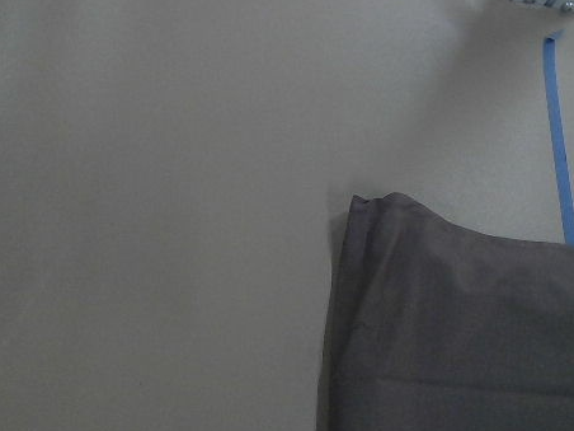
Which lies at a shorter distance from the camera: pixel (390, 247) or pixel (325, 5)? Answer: Pixel (390, 247), it seems.
